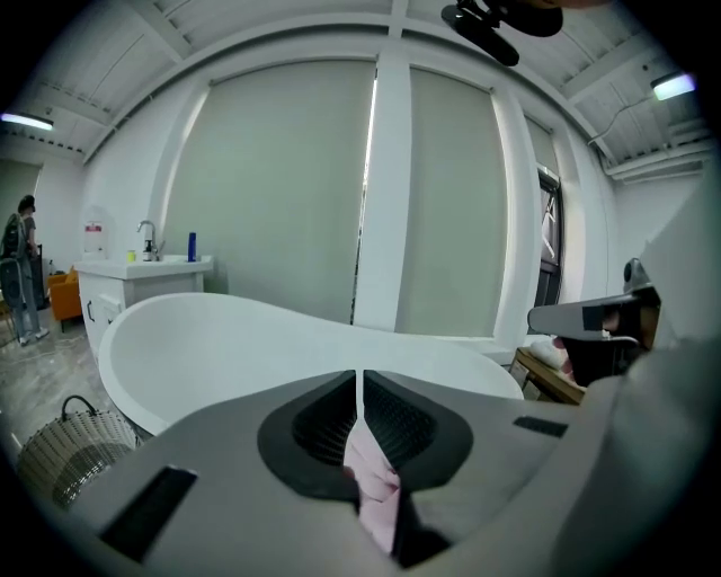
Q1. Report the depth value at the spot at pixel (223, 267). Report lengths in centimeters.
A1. 90 cm.

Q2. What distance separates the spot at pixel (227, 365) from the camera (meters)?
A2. 0.58 m.

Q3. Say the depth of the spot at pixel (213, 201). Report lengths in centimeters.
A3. 85 cm.

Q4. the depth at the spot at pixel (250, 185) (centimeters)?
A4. 84 cm.

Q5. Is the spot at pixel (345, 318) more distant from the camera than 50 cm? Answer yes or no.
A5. Yes.

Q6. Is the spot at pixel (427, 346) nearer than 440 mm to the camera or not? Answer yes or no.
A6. No.

